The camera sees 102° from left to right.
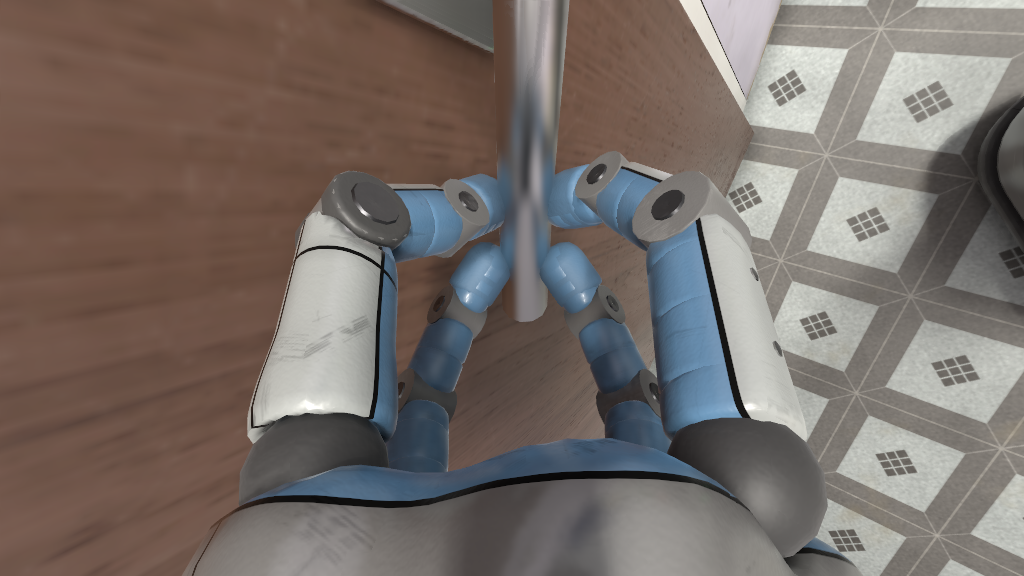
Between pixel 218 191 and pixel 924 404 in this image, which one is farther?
pixel 924 404

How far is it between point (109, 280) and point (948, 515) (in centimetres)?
132.1

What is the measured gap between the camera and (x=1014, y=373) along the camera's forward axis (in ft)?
2.49

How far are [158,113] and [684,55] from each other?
1.201 ft

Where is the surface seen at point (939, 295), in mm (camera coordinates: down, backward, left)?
(14, -793, -818)

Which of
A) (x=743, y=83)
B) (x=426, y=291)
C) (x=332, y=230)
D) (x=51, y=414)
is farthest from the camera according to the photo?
(x=743, y=83)

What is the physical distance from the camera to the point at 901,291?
82.2 centimetres

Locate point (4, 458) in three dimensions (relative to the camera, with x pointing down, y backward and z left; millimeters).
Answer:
(37, -91, 112)

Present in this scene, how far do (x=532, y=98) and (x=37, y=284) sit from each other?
10.8 cm

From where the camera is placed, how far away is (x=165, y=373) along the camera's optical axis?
0.365 ft

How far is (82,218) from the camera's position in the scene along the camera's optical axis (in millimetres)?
86

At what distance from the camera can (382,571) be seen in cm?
3.3

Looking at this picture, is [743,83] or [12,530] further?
[743,83]

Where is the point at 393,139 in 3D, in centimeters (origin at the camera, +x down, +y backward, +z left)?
(-5.0, -14.0, 4.0)

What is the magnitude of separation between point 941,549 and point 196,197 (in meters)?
1.36

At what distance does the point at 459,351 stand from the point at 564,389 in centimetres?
36.7

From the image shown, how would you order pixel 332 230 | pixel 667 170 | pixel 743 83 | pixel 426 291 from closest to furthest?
pixel 332 230
pixel 426 291
pixel 667 170
pixel 743 83

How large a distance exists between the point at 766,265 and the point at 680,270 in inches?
40.91

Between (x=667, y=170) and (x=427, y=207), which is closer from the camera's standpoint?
(x=427, y=207)

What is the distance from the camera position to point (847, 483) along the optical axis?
3.055 ft

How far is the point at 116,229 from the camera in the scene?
9.1 centimetres

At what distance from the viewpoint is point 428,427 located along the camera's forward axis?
10.3cm

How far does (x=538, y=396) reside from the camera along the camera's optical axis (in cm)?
39.7
